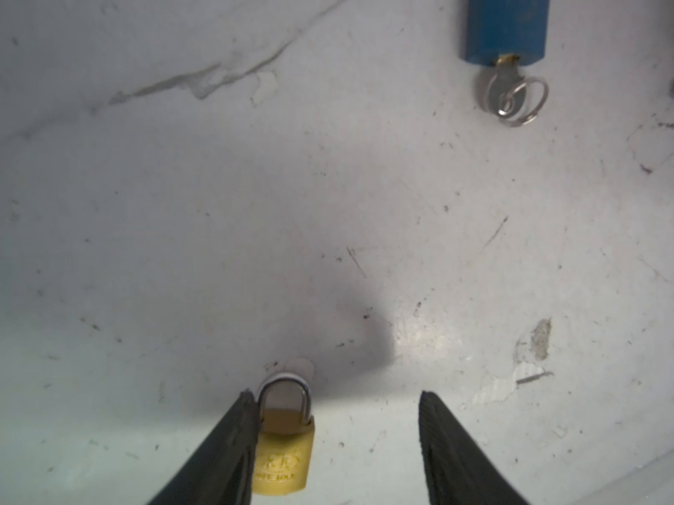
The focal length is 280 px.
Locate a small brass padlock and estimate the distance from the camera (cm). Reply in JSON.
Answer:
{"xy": [284, 451], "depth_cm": 10.0}

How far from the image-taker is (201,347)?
0.10 m

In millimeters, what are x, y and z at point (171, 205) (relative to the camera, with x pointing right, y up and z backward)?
(-52, 14, -91)

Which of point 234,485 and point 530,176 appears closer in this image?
point 234,485

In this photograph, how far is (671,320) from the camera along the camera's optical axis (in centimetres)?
12.7

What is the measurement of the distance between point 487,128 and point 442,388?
0.10 meters

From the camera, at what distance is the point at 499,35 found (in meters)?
0.08

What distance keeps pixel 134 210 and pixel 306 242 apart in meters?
0.05

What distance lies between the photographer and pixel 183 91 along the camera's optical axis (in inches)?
3.34

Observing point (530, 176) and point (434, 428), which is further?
point (530, 176)

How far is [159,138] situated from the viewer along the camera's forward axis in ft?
0.28

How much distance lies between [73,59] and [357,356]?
0.12m

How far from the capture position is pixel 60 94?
0.08 metres

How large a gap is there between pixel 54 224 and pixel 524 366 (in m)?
0.18

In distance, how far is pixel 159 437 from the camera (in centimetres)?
10.6

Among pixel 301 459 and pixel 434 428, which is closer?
pixel 434 428

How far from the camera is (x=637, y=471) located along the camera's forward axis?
143mm

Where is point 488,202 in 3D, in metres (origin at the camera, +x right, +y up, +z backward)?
(0.056, 0.017, -0.104)
